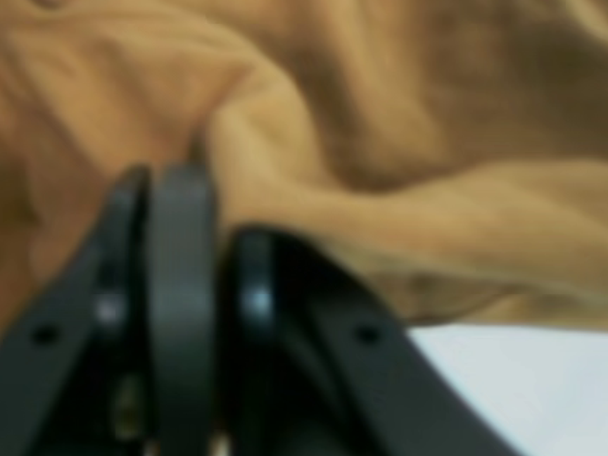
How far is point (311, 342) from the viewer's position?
88mm

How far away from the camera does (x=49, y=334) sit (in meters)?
0.083

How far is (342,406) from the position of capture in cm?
7.8

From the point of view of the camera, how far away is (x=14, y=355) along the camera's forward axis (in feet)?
0.254

